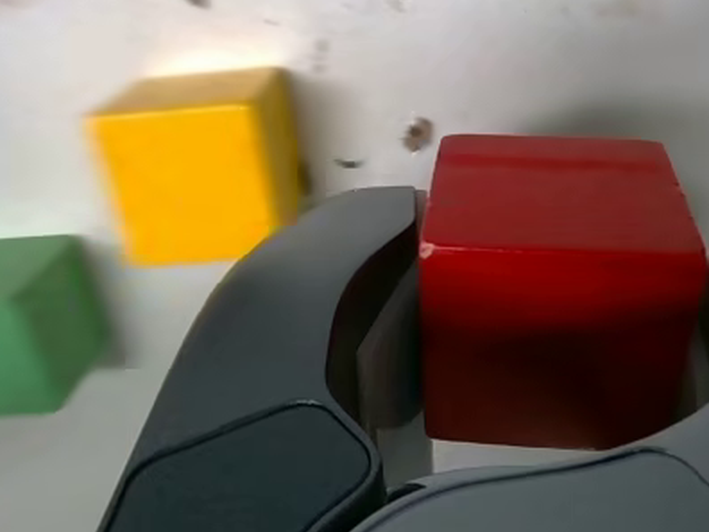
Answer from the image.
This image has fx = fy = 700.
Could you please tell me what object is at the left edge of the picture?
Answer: It is a green cube.
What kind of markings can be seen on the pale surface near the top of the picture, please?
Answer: Small dark specks and stains
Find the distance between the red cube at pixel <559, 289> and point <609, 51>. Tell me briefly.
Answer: It's about 118 millimetres.
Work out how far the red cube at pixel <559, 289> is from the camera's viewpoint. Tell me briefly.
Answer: About 94 millimetres from the camera.
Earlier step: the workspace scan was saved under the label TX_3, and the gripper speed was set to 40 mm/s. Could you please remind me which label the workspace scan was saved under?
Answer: The workspace scan was saved under the label TX_3.
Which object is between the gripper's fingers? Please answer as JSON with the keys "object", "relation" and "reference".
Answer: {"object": "red cube", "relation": "between", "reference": "gripper fingers"}
